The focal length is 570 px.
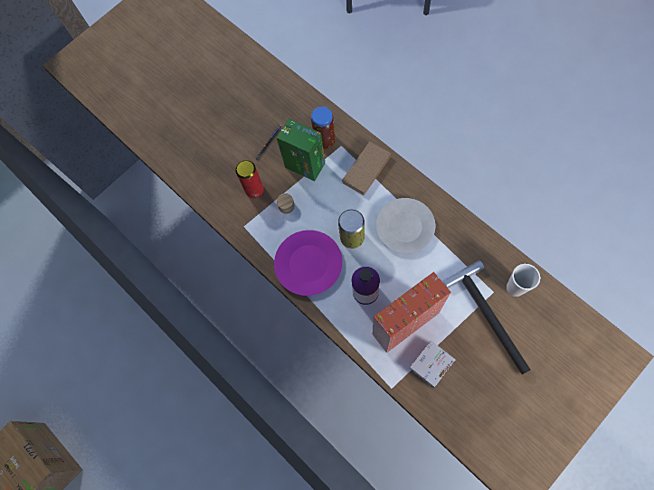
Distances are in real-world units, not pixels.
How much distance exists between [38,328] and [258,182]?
1.474 meters

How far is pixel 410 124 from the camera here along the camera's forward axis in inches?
103.86

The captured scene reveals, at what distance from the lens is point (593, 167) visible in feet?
8.234

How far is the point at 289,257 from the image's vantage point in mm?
1533

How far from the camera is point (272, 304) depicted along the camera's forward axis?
2400mm

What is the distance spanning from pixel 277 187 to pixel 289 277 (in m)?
0.271

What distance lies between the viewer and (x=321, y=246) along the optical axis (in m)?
1.535

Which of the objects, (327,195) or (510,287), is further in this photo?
(327,195)

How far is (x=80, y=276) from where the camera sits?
2497 mm

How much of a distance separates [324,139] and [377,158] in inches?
6.19

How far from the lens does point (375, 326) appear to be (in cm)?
131.6

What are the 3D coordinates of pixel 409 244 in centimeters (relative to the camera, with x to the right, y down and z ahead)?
(21.9, -0.1, 152.0)

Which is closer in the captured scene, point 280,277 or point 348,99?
point 280,277

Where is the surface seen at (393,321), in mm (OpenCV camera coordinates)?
(146, 166, 1242)

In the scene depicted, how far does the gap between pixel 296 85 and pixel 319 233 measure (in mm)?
486

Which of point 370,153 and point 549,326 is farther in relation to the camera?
point 370,153

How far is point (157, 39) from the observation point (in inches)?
71.01
